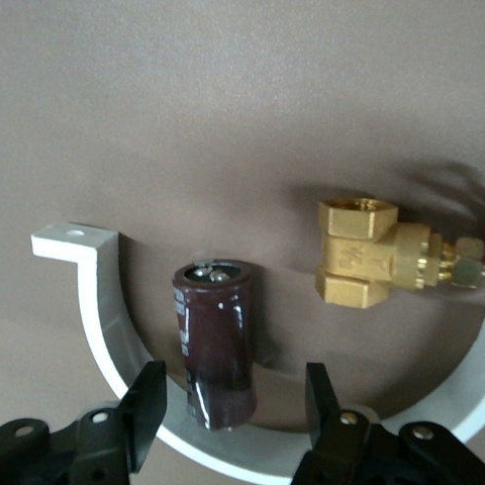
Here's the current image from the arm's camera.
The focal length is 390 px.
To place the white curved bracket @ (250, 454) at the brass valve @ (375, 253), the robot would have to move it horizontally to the right in the image.
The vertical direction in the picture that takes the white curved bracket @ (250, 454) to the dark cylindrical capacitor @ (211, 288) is up.
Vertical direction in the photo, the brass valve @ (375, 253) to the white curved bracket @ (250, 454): down.
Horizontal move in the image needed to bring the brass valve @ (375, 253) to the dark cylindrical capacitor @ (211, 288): left.
